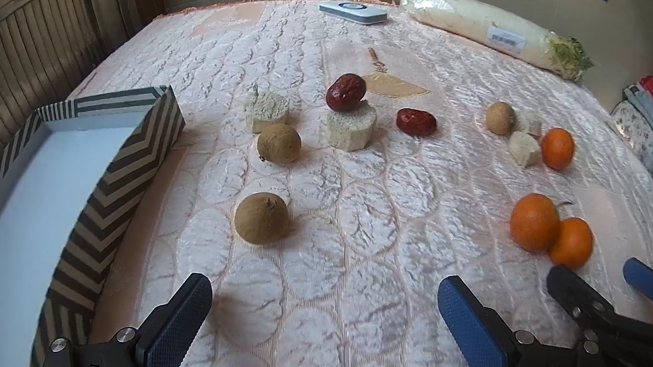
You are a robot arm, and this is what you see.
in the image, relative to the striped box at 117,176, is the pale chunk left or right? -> right
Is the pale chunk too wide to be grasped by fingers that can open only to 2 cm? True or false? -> true
